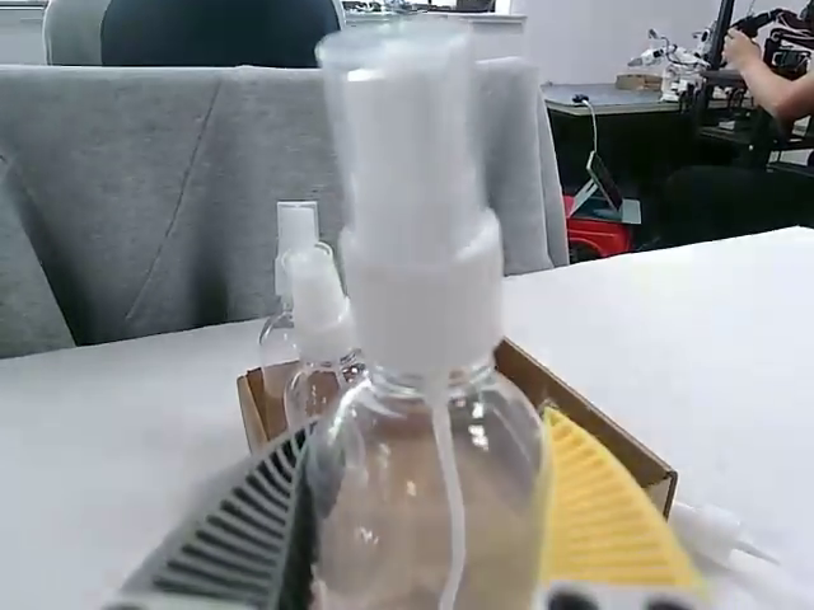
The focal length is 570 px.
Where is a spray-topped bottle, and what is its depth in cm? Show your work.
Location: (298, 229)
Edges: (273, 404), (300, 202)
Span in the image = sqrt((300 - 273)**2 + (404 - 202)**2) = 204 px
Physical span ~ 9.9 cm
Depth = focal length * physical span / span in the image = 570 * 9.9 / 204 = 27.7 cm
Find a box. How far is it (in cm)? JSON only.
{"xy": [263, 416], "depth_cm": 29.8}
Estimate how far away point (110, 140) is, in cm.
43.9
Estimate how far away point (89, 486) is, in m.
0.324
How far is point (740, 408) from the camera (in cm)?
38.0
